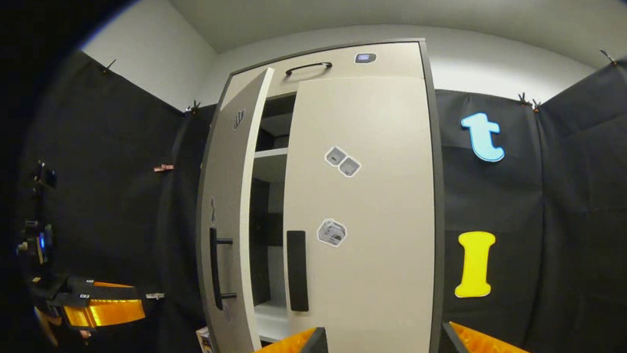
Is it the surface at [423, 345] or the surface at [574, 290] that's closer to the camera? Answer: The surface at [423, 345]
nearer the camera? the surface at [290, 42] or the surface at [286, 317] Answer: The surface at [286, 317]
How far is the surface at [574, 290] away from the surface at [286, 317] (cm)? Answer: ~107.4 cm
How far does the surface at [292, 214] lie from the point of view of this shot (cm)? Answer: ~41.3 cm
